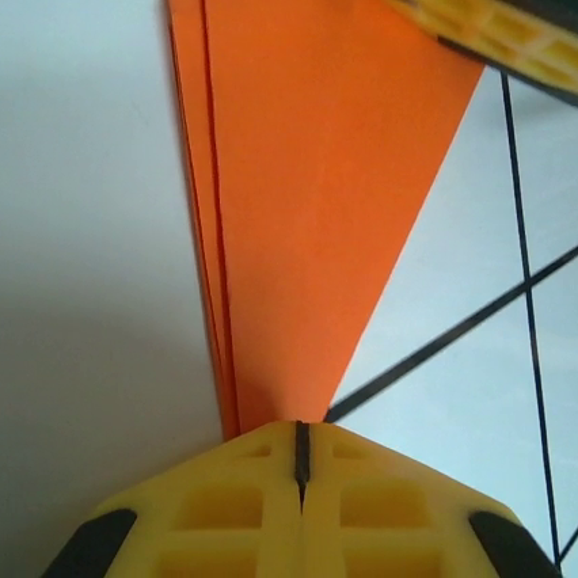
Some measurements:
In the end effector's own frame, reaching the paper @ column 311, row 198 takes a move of 0.2 cm right, 3.6 cm up and 2.9 cm forward.
